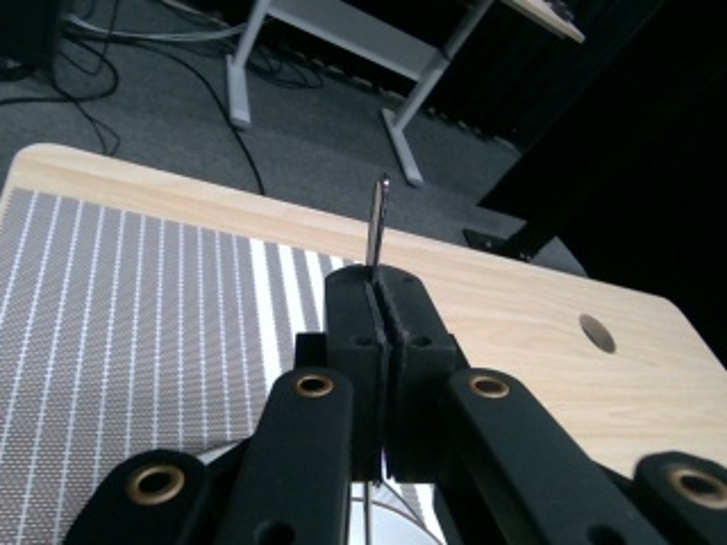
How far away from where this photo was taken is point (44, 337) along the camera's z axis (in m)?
0.238

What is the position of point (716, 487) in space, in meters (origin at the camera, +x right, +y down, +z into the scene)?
(0.038, 0.023, 0.057)

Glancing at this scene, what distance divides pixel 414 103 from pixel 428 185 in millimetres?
358

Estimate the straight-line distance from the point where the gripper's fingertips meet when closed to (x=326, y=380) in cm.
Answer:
4.3

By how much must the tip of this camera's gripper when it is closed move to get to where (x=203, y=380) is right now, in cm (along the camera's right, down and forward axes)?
(-9.0, 5.3, 15.6)

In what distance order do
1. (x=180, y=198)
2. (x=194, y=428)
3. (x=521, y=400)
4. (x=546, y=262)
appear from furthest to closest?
(x=546, y=262)
(x=180, y=198)
(x=194, y=428)
(x=521, y=400)

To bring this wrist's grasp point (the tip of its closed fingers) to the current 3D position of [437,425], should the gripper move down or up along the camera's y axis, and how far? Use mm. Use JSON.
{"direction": "down", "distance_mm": 17}

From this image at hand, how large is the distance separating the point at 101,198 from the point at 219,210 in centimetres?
8.2

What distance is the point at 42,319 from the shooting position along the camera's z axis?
0.243 meters

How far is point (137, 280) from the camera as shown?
0.287 meters

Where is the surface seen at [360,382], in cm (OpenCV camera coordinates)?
(-0.1, 1.8, 8.0)

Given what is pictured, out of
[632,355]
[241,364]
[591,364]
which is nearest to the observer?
[241,364]

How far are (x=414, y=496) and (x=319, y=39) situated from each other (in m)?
2.217

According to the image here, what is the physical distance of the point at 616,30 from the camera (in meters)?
2.329

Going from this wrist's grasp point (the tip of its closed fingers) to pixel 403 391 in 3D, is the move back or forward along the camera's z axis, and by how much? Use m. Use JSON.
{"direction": "back", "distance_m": 0.034}

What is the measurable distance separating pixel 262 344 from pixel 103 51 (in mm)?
1609

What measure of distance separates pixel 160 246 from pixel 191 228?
3.0 cm

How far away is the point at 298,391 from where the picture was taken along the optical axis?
0.226 ft

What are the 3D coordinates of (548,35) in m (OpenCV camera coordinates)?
(0.857, -1.107, 2.359)

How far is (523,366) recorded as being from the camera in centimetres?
43.9

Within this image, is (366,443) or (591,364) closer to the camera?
(366,443)

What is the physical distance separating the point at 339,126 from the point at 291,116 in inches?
9.07

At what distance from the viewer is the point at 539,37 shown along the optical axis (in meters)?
2.356

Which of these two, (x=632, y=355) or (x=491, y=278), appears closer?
(x=491, y=278)

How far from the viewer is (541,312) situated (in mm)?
515

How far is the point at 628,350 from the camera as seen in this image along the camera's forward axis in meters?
0.559

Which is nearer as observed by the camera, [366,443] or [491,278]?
[366,443]
